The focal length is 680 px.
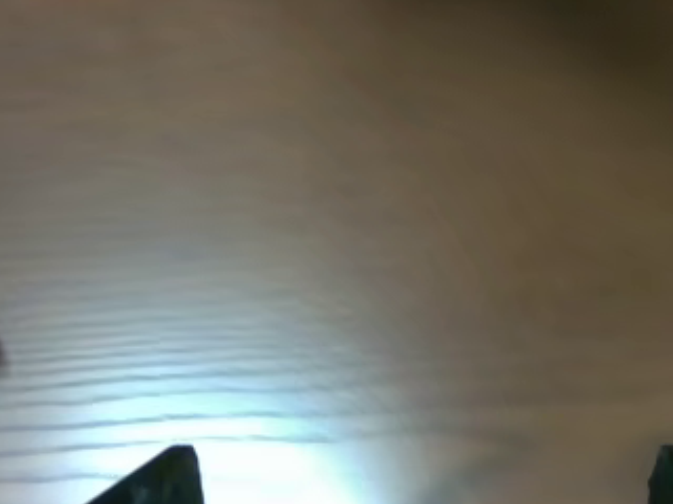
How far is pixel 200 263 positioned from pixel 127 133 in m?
0.050

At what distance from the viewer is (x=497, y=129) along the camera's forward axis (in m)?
0.240

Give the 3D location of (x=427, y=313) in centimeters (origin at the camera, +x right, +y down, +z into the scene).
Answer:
(3.4, 2.3, 24.9)

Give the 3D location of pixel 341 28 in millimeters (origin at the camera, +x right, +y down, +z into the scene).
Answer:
(3, -76, 233)

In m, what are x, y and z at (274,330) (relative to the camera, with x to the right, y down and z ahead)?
(-0.021, 0.028, 0.248)

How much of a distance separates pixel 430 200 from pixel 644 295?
3.64 inches

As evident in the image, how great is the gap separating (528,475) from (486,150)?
12.8cm

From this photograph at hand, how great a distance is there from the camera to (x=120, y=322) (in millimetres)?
246

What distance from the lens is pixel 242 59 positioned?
23.4 cm

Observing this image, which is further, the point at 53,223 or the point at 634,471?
the point at 634,471

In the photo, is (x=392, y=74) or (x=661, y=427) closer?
(x=392, y=74)

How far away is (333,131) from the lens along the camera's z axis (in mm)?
239

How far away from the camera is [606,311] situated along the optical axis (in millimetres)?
252

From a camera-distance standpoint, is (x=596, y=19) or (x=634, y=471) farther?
(x=634, y=471)

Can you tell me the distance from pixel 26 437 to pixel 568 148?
218mm

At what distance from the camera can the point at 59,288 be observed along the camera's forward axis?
244 mm

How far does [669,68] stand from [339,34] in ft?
0.399

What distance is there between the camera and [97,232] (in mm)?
241

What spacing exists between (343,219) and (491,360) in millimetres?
77

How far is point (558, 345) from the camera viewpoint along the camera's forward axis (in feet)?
0.830

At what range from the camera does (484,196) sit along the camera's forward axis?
0.244m
